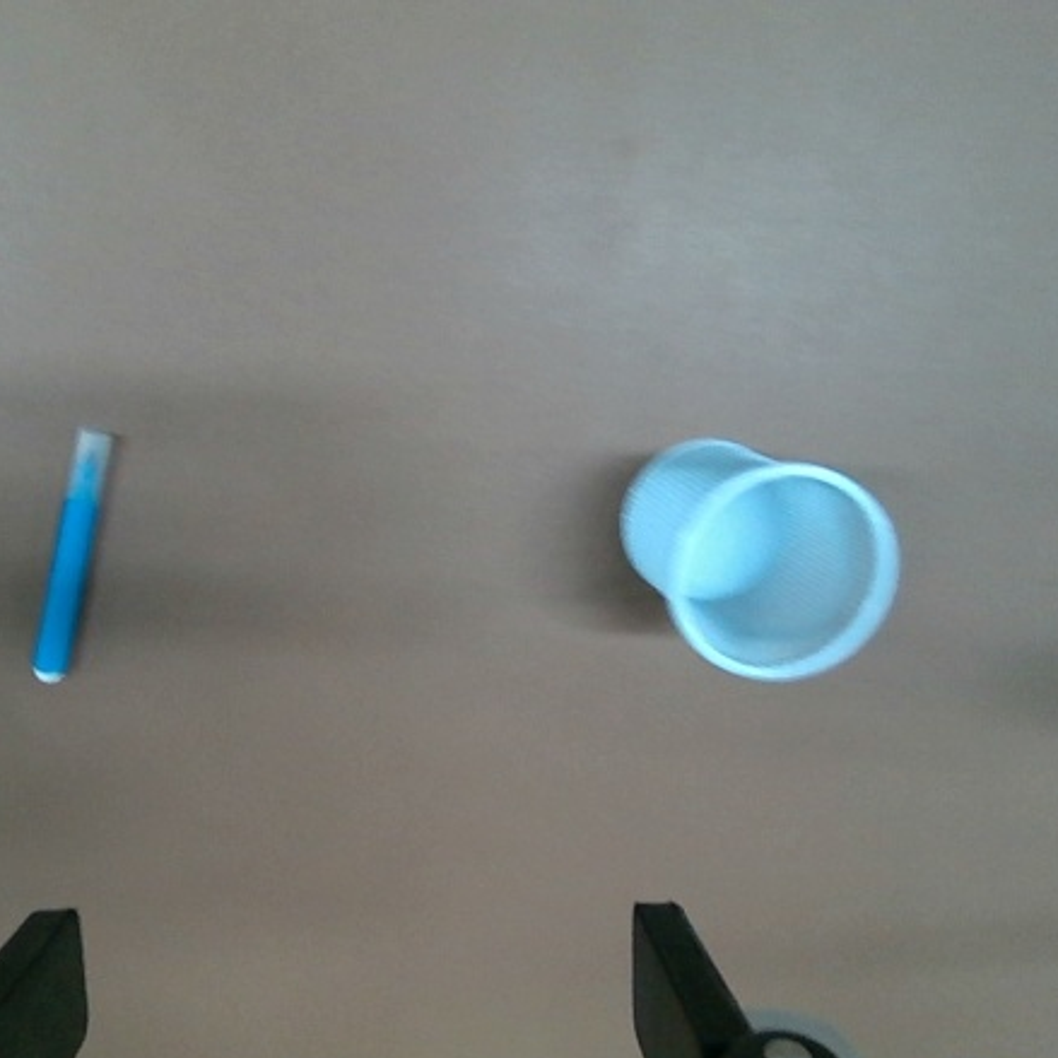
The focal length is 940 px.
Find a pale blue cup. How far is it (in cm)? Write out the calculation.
Position in the image: (770, 555)
Opposite edges: (619, 527), (891, 601)
Apparent size = sqrt((891 - 619)**2 + (601 - 527)**2) = 282 px
Real size ~ 12.5 cm
Distance = focal length * real size / apparent size = 940 * 12.5 / 282 = 41.7 cm
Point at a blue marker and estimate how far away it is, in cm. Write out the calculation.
Position in the image: (90, 459)
Opposite edges: (47, 680), (97, 432)
Apparent size = sqrt((97 - 47)**2 + (680 - 432)**2) = 253 px
Real size ~ 13.1 cm
Distance = focal length * real size / apparent size = 940 * 13.1 / 253 = 48.7 cm
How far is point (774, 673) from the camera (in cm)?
38.5
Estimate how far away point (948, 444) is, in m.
0.454
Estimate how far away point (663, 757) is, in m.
0.500
